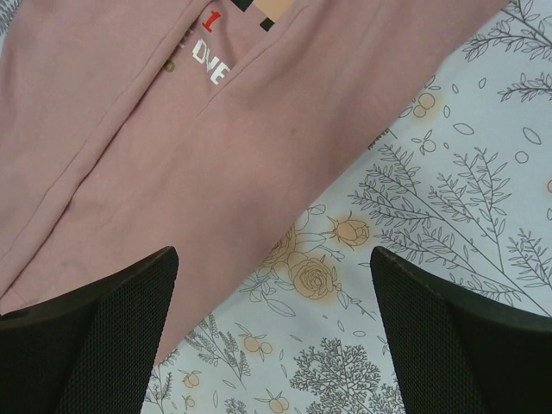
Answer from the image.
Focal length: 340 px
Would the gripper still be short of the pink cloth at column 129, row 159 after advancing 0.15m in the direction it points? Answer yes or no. no
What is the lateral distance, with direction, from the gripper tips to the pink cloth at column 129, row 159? left 105mm
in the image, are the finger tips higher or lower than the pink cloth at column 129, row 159 lower
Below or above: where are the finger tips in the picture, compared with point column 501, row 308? above
